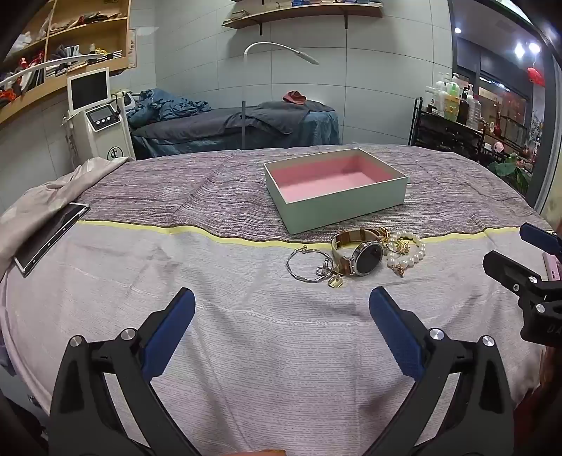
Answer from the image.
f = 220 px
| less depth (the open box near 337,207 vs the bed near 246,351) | the bed |
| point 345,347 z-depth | 15.0 cm |
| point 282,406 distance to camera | 11.5 cm |
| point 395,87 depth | 104.2 cm |
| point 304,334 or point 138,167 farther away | point 138,167 |
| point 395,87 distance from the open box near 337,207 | 134.5 cm |
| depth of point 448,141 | 70.1 cm |
